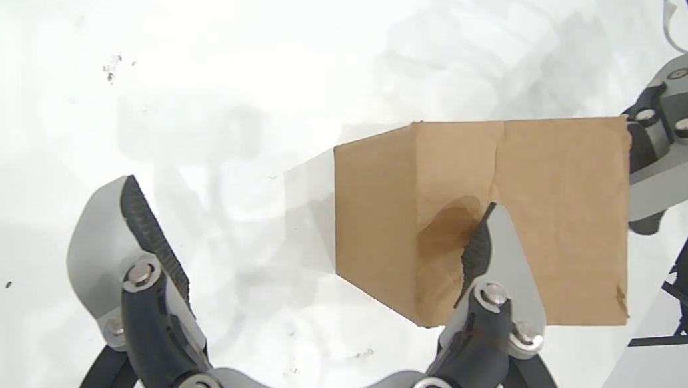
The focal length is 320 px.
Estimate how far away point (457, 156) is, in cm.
12.0
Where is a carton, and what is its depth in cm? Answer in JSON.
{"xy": [525, 204], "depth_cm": 12.0}
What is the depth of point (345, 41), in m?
0.20
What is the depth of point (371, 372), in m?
0.21
